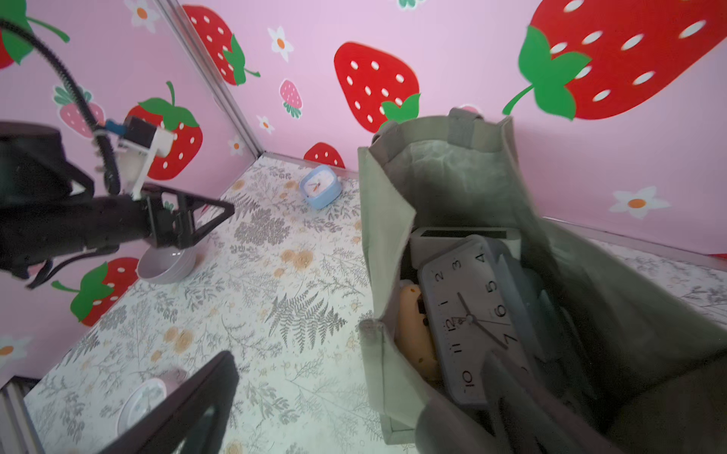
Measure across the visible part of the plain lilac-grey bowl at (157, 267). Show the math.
True span ≈ 11.8 cm
Opposite edges: (137, 266), (193, 265)
Span in pixels = √((193 − 137)² + (266 − 265)²) = 56 px
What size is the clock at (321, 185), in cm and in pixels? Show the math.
True span ≈ 9.2 cm
Opposite edges: (305, 199), (336, 174)
Span in pixels = √((336 − 305)² + (199 − 174)²) = 40 px
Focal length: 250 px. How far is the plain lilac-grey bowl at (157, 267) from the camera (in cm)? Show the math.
Depth = focal length × true span / span in pixels = 250 × 11.8 / 56 = 52.7 cm
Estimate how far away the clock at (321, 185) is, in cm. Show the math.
Depth = focal length × true span / span in pixels = 250 × 9.2 / 40 = 57.5 cm
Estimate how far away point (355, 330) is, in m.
0.429
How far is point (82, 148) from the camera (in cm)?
52.7
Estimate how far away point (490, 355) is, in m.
0.092
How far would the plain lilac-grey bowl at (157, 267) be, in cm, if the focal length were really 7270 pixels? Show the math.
Depth = focal length × true span / span in pixels = 7270 × 11.8 / 56 = 1531.9 cm
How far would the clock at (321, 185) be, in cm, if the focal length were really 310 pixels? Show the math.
Depth = focal length × true span / span in pixels = 310 × 9.2 / 40 = 71.3 cm
